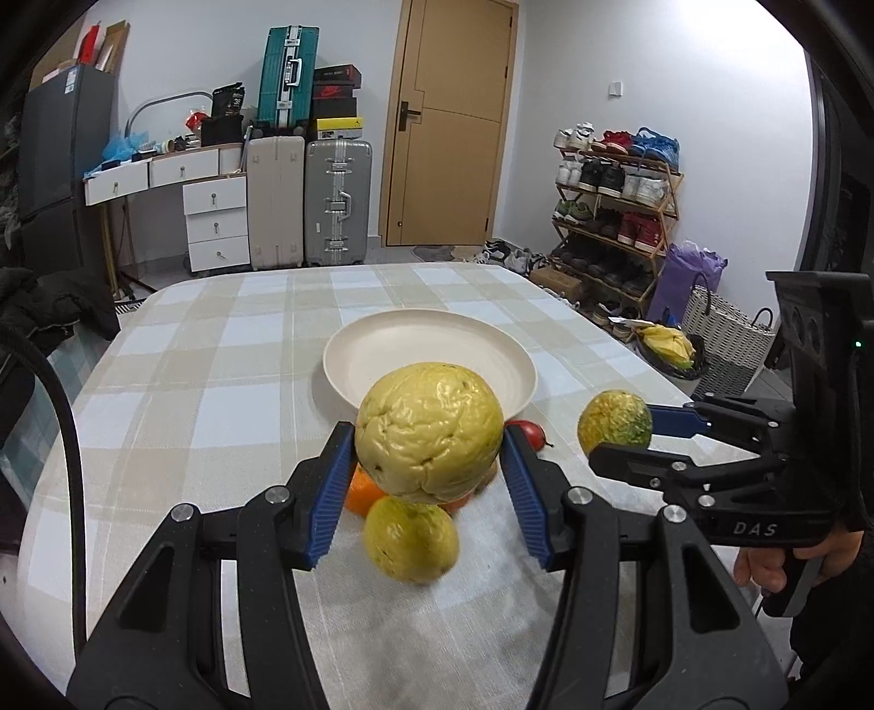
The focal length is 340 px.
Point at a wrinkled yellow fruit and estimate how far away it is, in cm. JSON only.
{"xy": [429, 427], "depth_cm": 9.6}
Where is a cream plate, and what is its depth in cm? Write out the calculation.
Location: (377, 343)
Edge pixels: (323, 354), (535, 369)
Size in the image = √((535 − 323)² + (369 − 354)²) = 213 px
Physical size ≈ 19.9 cm
Distance from the camera = focal length × physical size / size in the image = 340 × 19.9 / 213 = 31.8 cm
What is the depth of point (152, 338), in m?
0.317
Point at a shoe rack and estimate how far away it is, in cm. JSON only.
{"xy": [666, 213], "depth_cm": 120.3}
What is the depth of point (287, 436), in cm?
23.6
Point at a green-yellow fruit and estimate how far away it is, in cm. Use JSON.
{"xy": [411, 540], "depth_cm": 13.6}
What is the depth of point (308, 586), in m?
0.140
